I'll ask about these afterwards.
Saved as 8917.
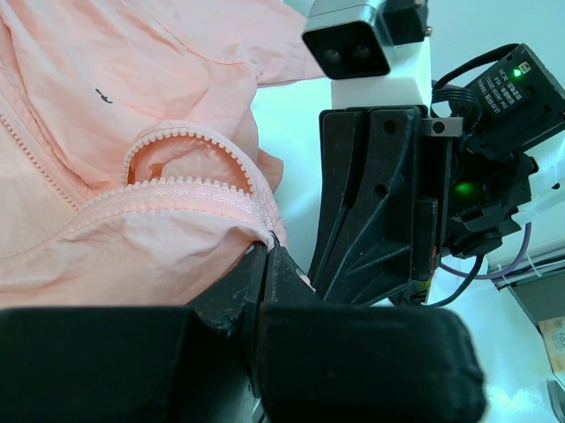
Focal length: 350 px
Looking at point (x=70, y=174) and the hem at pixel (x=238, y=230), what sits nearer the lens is the hem at pixel (x=238, y=230).
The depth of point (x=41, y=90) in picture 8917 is twenty-three centimetres.
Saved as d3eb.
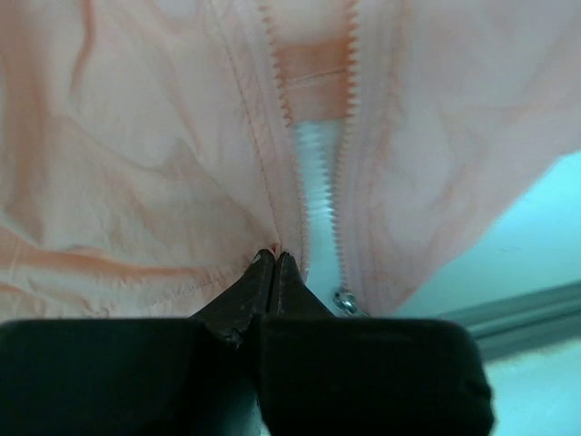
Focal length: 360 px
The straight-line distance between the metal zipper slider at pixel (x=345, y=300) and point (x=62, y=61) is fifteen centimetres.
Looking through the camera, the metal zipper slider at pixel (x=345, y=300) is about seventeen centimetres away.
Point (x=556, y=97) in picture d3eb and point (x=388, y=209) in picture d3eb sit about eight centimetres from each other.
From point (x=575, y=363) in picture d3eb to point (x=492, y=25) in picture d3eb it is twenty-two centimetres.
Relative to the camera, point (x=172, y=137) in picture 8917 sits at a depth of fifteen centimetres.
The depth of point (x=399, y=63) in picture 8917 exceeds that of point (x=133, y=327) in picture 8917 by sixteen centimetres.
